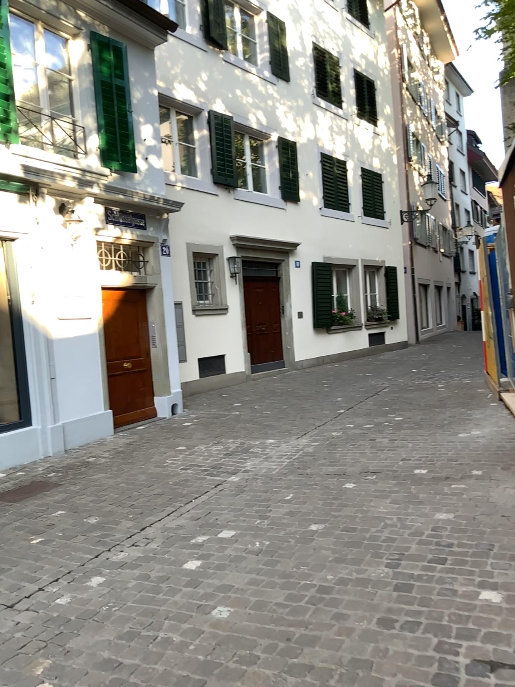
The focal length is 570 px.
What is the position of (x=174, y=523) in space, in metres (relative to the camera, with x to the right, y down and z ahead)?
(-0.56, 1.28, 3.90)

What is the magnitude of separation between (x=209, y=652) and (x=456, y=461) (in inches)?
115

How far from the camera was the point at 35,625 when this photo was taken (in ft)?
8.84

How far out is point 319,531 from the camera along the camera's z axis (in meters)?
3.48

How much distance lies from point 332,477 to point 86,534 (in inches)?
74.8

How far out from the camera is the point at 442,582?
106 inches

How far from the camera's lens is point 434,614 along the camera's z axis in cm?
242

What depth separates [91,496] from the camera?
15.4ft

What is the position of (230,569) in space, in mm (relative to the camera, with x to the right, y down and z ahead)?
(-138, 1259, 3090)

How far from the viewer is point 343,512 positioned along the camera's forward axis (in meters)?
3.76

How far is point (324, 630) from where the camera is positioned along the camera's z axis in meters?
2.39

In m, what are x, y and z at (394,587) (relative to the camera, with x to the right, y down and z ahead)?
(0.65, 1.18, 2.69)

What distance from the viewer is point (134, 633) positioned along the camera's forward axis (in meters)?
2.52

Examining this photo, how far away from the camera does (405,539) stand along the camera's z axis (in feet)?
10.6
